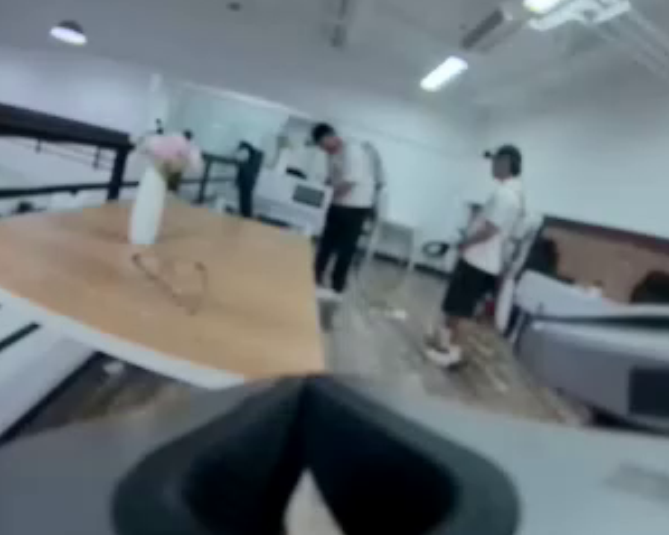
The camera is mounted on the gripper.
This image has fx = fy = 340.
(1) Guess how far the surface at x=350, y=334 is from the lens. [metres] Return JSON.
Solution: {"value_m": 2.56}
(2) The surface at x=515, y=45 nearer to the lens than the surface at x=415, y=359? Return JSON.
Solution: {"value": false}
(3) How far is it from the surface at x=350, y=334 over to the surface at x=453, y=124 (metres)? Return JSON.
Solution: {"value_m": 4.64}
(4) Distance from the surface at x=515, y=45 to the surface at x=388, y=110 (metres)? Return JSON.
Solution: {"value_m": 2.33}
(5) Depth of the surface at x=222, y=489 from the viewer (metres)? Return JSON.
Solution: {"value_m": 0.07}
